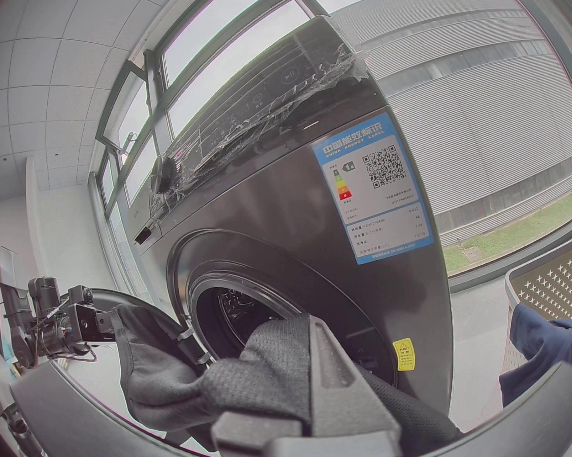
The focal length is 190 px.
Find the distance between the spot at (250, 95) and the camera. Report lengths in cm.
15.3 cm
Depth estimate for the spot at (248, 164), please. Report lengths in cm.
17.5 cm
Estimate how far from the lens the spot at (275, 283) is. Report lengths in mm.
215 mm
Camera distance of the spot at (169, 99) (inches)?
50.9 in
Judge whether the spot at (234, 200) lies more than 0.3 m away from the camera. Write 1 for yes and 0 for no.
0
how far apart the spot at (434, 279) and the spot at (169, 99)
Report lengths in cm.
205.7 cm
